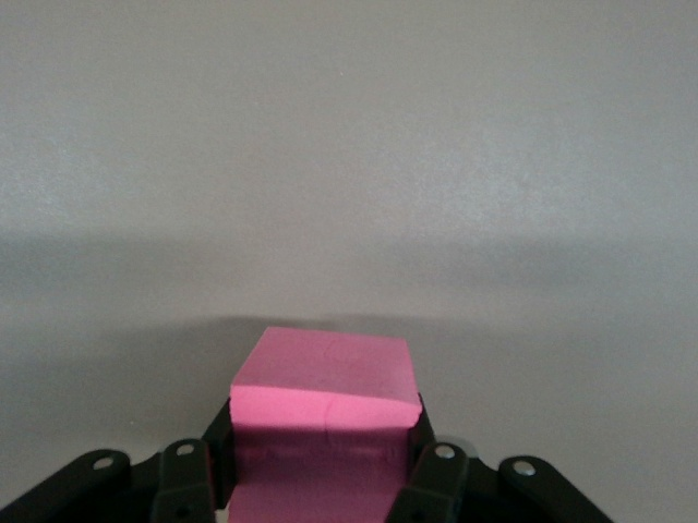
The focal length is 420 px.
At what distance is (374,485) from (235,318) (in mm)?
133

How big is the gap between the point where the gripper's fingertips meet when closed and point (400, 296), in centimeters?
10.4

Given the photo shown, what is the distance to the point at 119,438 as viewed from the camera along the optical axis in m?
0.23

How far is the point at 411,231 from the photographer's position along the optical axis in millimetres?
247

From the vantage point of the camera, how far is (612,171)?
0.26 m

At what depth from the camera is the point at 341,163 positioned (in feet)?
0.78

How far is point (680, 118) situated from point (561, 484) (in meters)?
0.27

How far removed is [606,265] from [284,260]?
0.670ft

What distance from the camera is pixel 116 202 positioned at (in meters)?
0.22

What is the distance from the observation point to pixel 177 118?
22.0 cm

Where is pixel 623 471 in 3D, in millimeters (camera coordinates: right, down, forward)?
(186, 141, 288)

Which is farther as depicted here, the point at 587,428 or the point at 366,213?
the point at 587,428

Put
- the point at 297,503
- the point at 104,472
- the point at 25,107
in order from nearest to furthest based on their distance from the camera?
1. the point at 104,472
2. the point at 297,503
3. the point at 25,107

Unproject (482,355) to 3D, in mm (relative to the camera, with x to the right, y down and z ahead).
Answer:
(81, 56, 262)

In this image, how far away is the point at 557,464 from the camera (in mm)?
279

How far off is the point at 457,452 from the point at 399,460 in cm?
2.4

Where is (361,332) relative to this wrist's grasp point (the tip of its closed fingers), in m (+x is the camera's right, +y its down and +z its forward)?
(0.016, -0.023, 0.084)

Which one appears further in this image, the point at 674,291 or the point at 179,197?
the point at 674,291

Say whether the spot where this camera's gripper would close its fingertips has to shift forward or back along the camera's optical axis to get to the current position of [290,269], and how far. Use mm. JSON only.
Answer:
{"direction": "forward", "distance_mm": 74}

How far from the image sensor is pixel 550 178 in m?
0.26

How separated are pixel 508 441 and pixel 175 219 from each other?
24.4cm

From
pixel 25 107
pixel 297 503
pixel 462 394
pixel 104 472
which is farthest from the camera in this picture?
pixel 462 394

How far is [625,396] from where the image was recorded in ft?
0.92

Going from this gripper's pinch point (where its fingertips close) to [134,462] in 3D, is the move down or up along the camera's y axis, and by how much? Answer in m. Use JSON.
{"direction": "down", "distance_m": 0.048}

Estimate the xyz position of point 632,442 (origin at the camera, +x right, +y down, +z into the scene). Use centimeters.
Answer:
(19.1, 12.1, 28.7)

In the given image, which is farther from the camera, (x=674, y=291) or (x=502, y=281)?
(x=674, y=291)
